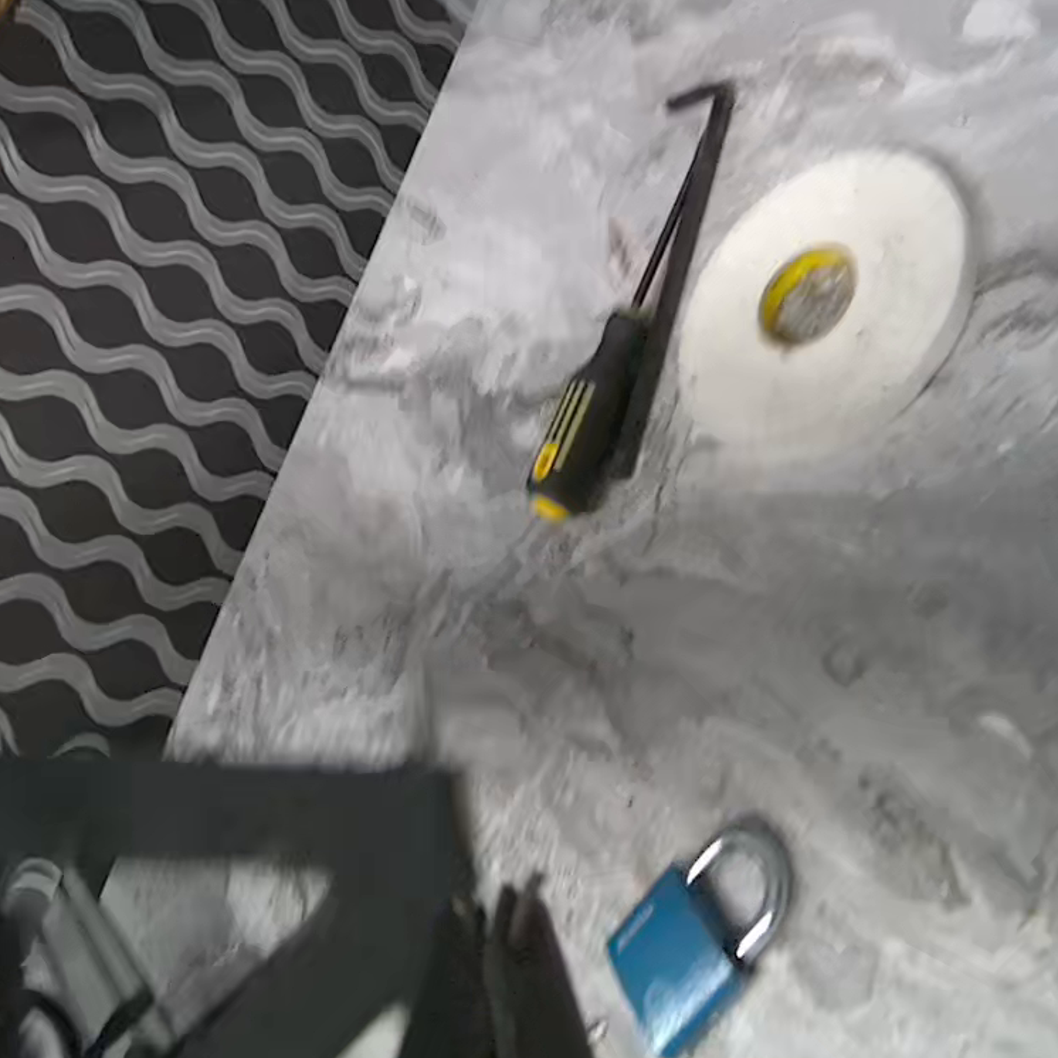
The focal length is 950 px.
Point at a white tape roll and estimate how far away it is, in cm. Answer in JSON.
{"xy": [828, 294], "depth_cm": 36.0}
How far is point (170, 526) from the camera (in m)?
0.701
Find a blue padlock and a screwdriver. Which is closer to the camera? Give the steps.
Blue padlock: at (677, 960), depth: about 27.8 cm
Screwdriver: at (592, 436), depth: about 40.0 cm
Depths: 27.8 < 40.0
Closer: blue padlock
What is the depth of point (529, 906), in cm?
8.8
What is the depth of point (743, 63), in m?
0.467
